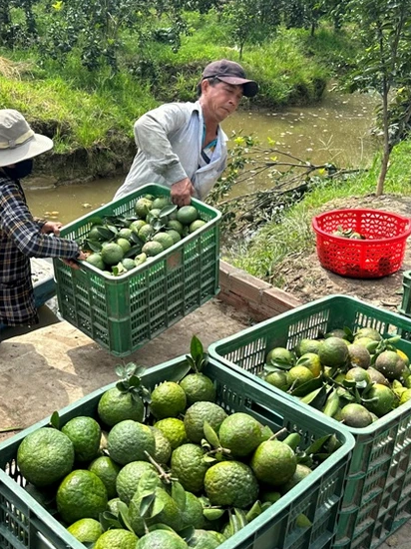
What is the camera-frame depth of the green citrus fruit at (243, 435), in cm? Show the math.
Edges: (259, 422), (231, 455)
Real size across the view ≈ 14.2 cm
Apparent size = √((259 - 231)² + (455 - 422)²) = 43 px
Focal length ≈ 680 px
Distance = focal length · real size / apparent size = 680 · 14.2 / 43 = 224.6 cm
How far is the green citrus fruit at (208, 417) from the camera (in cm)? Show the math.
Edges: (183, 417), (226, 417)
Real size across the view ≈ 15.0 cm
Apparent size = 226 - 183 = 43 px
Distance = focal length · real size / apparent size = 680 · 15.0 / 43 = 237.2 cm
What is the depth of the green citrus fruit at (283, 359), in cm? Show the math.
Edges: (267, 359), (297, 359)
Real size across the view ≈ 12.6 cm
Apparent size = 297 - 267 = 30 px
Distance = focal length · real size / apparent size = 680 · 12.6 / 30 = 285.6 cm
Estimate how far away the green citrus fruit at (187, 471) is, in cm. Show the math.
Edges: (190, 442), (190, 492)
Real size across the view ≈ 16.0 cm
Apparent size = 492 - 442 = 50 px
Distance = focal length · real size / apparent size = 680 · 16.0 / 50 = 217.6 cm
